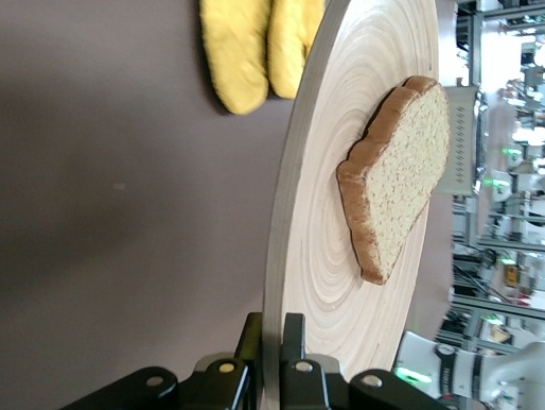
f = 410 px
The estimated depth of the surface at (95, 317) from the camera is 35cm.
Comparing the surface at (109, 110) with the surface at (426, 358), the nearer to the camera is the surface at (109, 110).
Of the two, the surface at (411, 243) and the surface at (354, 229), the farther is the surface at (411, 243).
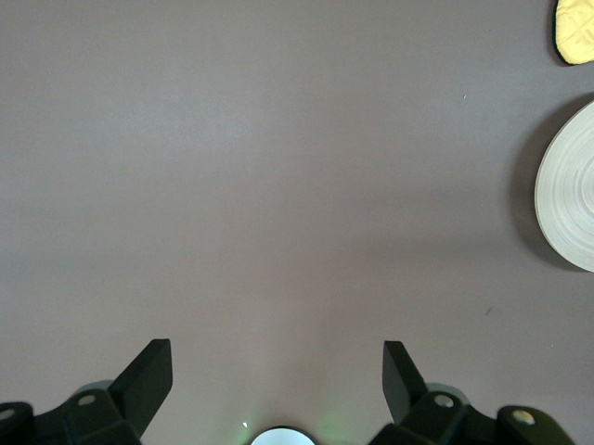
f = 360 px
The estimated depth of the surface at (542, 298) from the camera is 64cm.
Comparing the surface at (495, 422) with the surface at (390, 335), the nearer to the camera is the surface at (495, 422).
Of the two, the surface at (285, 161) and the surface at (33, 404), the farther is the surface at (33, 404).
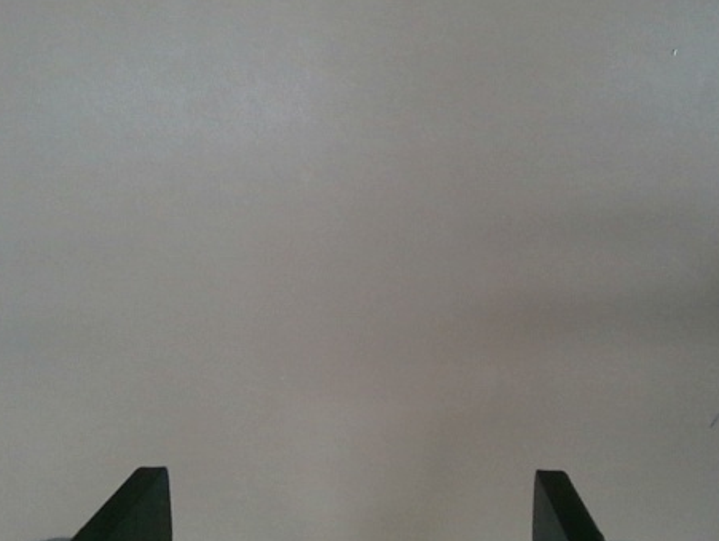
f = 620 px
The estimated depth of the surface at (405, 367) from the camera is 65cm.
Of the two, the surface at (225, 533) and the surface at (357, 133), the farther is the surface at (225, 533).
